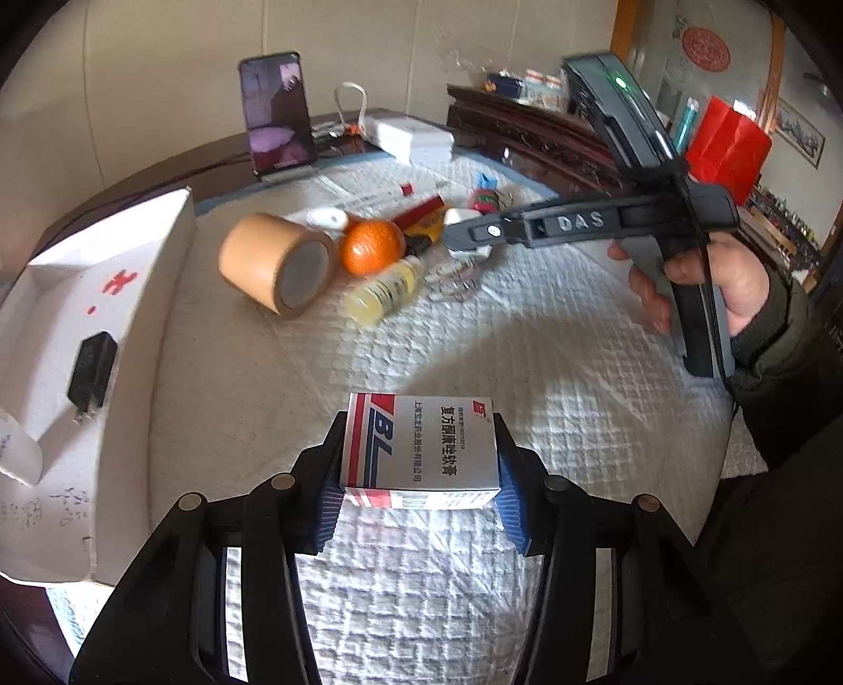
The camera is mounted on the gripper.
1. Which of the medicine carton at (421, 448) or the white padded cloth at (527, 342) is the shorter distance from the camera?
the medicine carton
